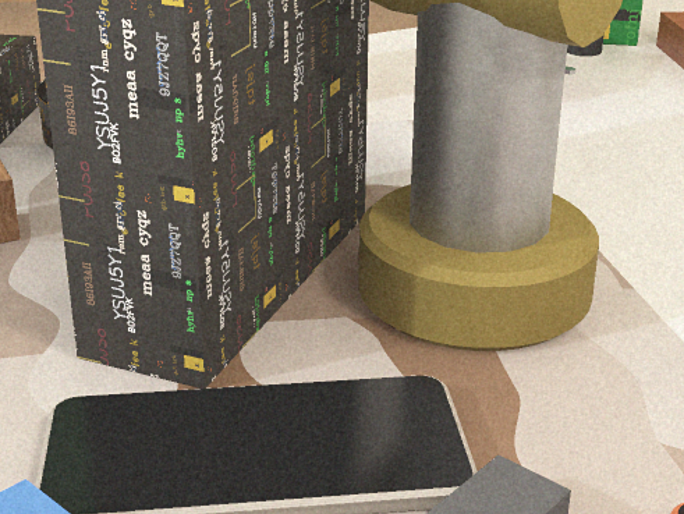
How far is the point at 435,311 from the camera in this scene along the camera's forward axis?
1.452ft

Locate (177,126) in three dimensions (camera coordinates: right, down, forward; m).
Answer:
(-0.054, -0.043, 0.379)

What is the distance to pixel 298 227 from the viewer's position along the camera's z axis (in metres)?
0.481

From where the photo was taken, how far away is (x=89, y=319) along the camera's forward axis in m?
0.432

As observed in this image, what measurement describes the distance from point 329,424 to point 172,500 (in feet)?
0.206

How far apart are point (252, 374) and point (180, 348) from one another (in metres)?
0.031

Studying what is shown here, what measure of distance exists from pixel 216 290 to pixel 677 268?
0.221 m

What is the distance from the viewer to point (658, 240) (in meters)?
0.540

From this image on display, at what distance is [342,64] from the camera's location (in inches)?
19.40

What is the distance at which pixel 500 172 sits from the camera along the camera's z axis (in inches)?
17.08

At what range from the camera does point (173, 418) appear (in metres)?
0.395

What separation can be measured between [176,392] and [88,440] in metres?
0.038

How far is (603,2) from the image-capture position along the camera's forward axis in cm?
41.5

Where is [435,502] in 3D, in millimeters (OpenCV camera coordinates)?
(30, 78, 363)

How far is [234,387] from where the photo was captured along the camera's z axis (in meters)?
0.412

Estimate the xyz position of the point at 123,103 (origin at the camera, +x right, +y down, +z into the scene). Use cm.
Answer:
(-7.3, -5.1, 38.3)
